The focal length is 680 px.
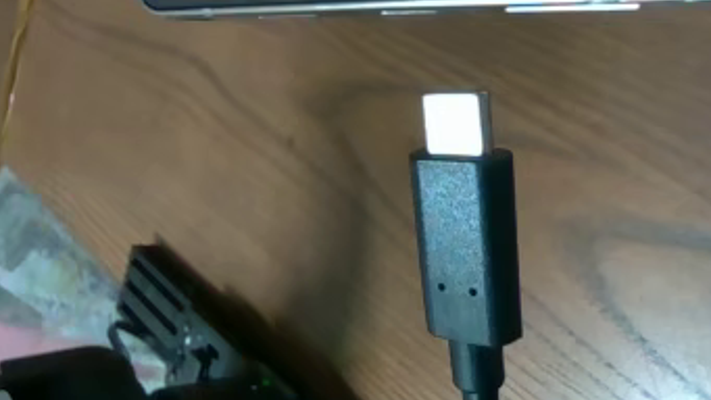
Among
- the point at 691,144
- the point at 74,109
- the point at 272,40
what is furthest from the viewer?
the point at 74,109

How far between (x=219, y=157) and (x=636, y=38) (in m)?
0.328

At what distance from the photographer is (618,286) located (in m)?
0.297

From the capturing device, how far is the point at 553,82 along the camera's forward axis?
1.081 feet

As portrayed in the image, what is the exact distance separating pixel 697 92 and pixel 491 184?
0.778 ft

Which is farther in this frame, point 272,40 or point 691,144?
point 272,40

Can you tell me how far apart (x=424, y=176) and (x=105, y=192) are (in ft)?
2.017

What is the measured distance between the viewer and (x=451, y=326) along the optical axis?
0.297ft

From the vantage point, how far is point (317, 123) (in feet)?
1.490

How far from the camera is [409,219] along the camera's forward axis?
39.2 cm

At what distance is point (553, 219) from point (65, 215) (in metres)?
0.543

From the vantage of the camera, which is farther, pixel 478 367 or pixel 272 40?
pixel 272 40

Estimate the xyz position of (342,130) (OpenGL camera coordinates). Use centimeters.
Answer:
(-0.6, 4.3, -43.6)

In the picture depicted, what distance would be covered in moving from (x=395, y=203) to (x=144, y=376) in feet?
0.827

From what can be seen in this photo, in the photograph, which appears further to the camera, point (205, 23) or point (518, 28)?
point (205, 23)

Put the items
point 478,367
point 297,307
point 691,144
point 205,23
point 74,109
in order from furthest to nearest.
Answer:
1. point 74,109
2. point 205,23
3. point 297,307
4. point 691,144
5. point 478,367

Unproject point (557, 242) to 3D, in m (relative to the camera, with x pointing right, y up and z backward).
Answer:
(0.099, -0.021, -0.321)

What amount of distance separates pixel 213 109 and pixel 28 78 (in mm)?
356

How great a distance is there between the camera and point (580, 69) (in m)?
0.318

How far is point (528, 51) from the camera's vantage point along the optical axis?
13.43 inches

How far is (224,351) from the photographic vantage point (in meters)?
0.464

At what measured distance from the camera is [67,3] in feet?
2.416

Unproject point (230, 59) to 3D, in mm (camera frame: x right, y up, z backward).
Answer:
(-89, 103, -528)
